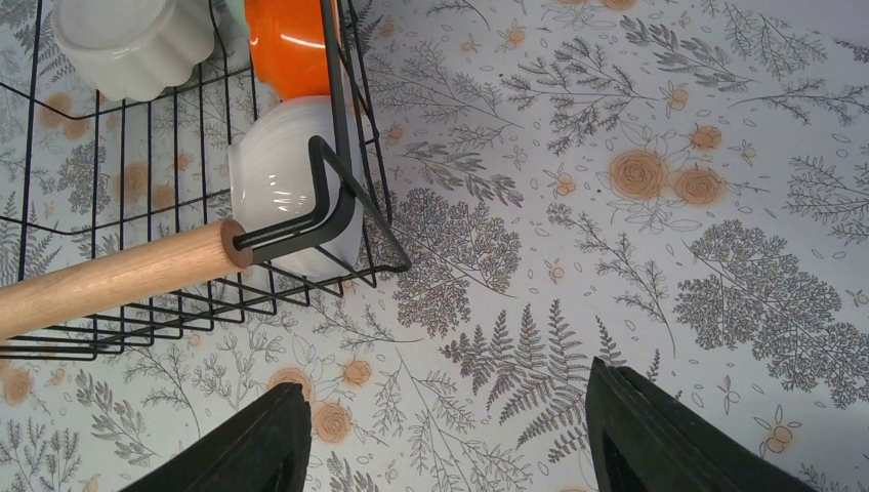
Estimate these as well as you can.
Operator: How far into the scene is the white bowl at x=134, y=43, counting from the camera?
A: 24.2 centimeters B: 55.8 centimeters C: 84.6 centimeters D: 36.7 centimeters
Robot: D
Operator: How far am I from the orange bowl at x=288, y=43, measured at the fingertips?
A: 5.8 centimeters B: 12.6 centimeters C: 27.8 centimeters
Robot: C
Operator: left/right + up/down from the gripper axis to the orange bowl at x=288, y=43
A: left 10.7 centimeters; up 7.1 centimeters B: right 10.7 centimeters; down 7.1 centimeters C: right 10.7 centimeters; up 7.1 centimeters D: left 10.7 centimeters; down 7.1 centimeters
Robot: A
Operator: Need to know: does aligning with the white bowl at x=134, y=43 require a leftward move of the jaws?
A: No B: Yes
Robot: B
